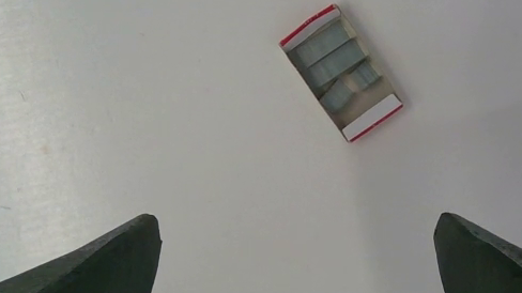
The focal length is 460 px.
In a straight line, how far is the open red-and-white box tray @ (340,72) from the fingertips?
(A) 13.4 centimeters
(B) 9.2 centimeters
(A)
